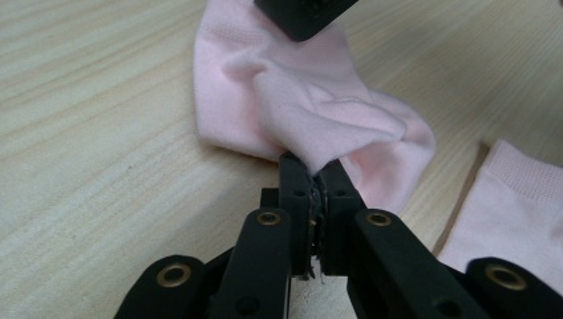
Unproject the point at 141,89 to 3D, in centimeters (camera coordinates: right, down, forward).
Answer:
(-5.9, -2.9, 12.0)

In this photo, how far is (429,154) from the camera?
10.5 centimetres

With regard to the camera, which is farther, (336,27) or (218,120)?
(336,27)

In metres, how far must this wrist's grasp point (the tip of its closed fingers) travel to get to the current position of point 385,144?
0.03

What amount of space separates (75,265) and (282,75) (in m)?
0.09

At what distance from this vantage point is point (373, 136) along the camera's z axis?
9.0cm

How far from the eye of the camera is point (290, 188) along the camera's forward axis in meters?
0.08

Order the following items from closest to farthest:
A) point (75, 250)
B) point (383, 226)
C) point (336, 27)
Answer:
1. point (383, 226)
2. point (75, 250)
3. point (336, 27)

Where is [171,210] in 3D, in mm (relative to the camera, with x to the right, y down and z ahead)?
(-40, 19, 105)

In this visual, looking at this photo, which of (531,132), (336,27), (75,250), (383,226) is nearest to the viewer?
(383,226)

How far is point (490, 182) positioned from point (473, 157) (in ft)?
0.05

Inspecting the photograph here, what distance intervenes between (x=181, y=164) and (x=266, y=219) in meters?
0.06

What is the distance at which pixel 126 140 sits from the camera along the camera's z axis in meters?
0.11

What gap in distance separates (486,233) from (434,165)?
0.04m

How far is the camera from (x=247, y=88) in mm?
100

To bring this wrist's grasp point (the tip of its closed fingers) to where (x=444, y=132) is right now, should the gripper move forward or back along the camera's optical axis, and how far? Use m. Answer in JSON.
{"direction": "forward", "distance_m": 0.033}

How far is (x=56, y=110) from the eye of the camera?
0.11m

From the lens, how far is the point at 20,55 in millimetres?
115

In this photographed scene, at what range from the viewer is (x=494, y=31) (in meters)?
0.19

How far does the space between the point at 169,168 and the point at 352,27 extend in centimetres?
12.4

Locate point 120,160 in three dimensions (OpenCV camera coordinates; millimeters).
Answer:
(-61, 0, 108)

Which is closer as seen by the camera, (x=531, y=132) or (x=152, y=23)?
(x=152, y=23)

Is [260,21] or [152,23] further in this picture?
[152,23]

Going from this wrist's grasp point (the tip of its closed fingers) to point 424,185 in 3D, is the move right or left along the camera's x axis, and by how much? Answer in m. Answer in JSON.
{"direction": "right", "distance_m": 0.056}

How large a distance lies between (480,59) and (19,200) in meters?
0.24

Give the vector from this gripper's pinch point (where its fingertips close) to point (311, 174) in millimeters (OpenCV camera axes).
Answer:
(-1, -3, -29)

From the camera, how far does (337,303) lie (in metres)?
0.10
